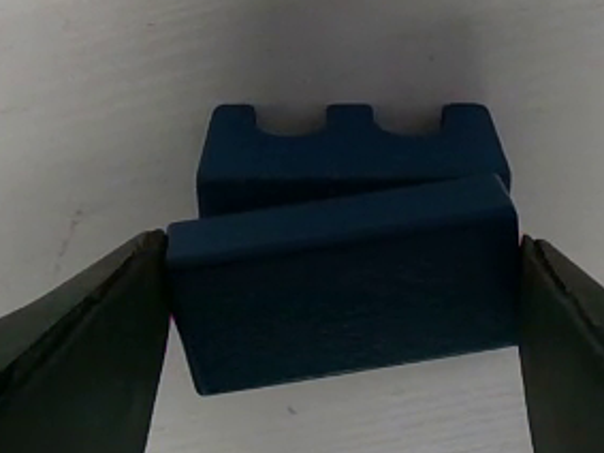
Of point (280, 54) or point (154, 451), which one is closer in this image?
point (280, 54)

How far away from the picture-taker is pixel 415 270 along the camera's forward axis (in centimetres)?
14.3

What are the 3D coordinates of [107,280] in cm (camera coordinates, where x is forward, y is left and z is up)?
(12.2, 2.7, -0.7)

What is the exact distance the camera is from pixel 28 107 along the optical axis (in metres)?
0.180

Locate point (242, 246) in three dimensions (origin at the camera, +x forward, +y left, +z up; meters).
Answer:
(0.142, 0.010, -0.003)

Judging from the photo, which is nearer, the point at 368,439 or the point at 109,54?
the point at 109,54

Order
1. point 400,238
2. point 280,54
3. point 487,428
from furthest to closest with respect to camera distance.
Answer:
point 487,428
point 280,54
point 400,238

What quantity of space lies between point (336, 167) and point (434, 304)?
0.032 metres

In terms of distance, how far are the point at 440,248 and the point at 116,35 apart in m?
0.079

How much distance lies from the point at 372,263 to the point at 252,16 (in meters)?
0.059

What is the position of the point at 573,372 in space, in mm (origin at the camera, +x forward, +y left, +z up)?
(106, -35, -19)

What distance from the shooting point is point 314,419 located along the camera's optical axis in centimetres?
23.3

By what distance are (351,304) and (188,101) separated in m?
0.060

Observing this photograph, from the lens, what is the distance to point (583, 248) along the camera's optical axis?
0.651ft

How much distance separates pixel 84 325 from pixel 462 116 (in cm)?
9.5

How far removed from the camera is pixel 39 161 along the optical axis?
187 millimetres

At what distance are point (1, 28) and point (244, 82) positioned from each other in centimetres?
4.9

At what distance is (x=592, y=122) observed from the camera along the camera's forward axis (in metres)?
0.179

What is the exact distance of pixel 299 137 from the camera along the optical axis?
0.549 feet

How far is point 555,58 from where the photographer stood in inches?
6.70

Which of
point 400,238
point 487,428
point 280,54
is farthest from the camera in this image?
point 487,428

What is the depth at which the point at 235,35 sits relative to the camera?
0.169 m

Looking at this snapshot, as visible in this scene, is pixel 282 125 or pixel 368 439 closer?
pixel 282 125
